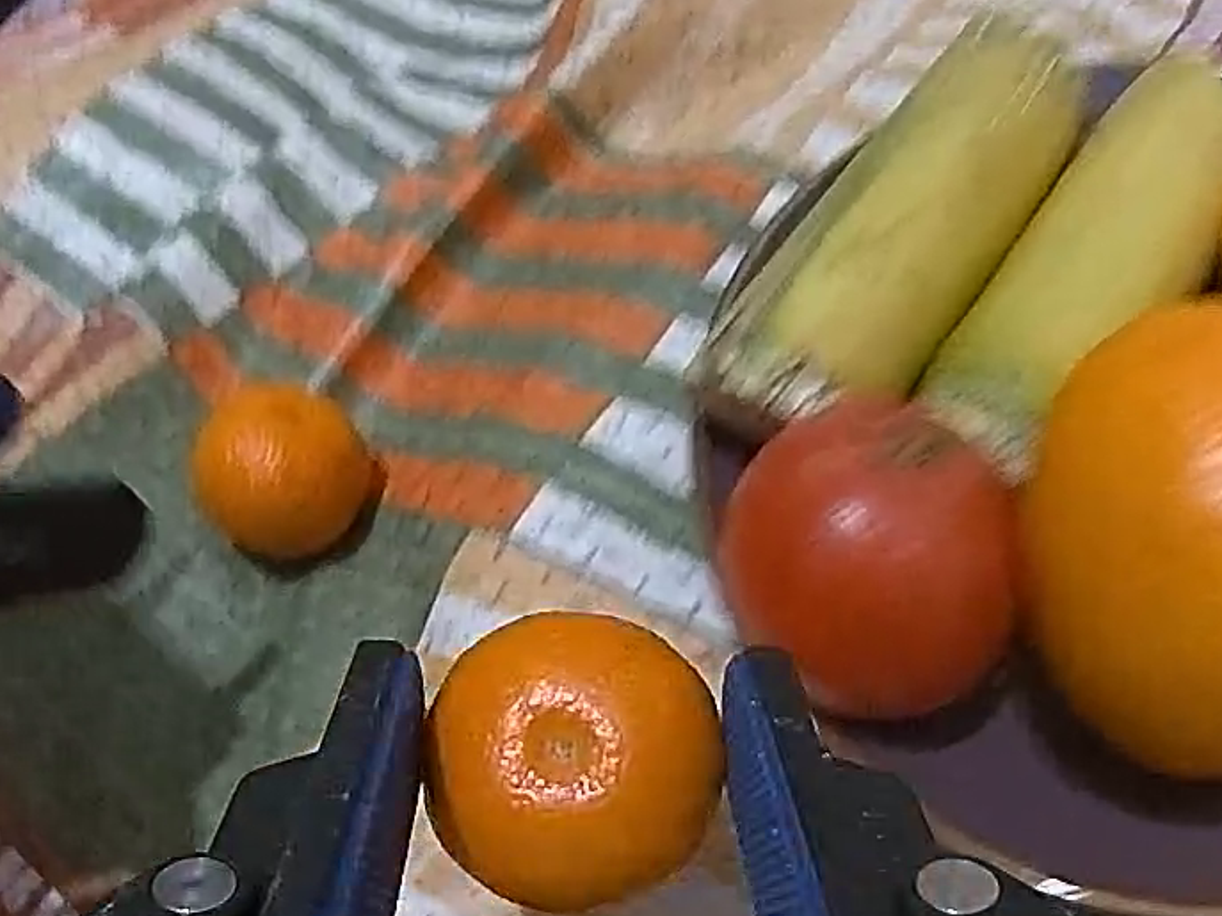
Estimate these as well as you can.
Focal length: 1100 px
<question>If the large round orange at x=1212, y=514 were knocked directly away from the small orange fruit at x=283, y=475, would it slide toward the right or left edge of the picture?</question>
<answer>right</answer>
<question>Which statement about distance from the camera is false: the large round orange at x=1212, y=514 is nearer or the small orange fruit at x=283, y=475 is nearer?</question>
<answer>the small orange fruit is nearer</answer>
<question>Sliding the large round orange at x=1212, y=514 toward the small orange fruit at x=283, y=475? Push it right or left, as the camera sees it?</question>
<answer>left</answer>
